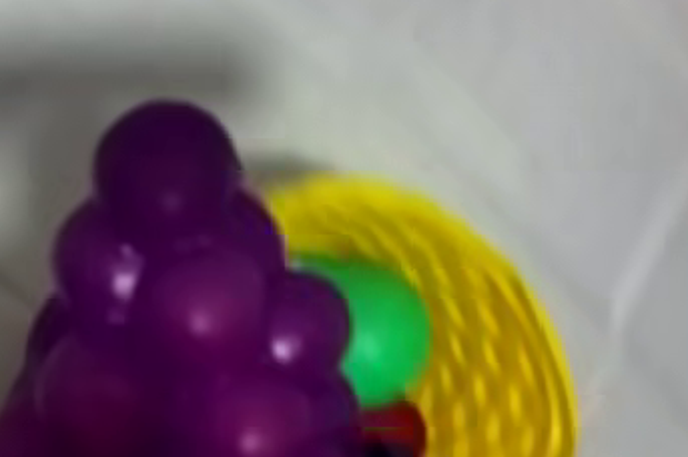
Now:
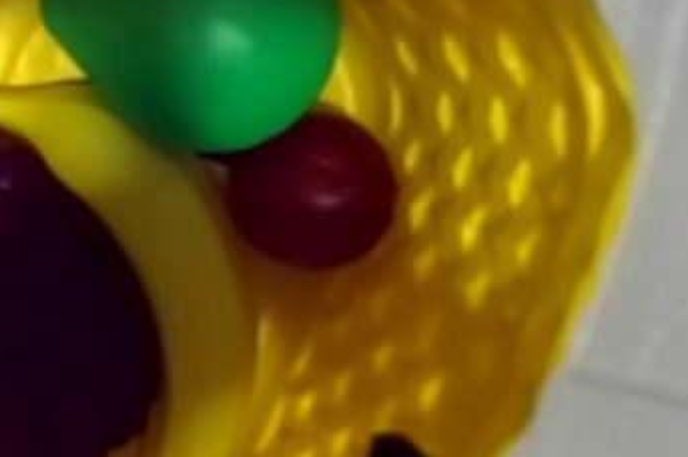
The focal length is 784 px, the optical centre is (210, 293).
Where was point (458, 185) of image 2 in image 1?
out of view
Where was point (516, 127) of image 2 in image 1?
[502, 435]
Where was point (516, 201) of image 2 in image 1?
out of view
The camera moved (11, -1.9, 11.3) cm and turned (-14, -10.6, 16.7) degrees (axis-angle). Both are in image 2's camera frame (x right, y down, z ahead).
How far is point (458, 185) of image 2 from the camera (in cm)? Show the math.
Match in image 1: out of view, so can't triangulate
Depth: about 20.0 cm
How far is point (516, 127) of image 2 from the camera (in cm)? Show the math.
Match in image 1: (502, 435)
Lens distortion: too large to triangulate
Depth: about 17.7 cm
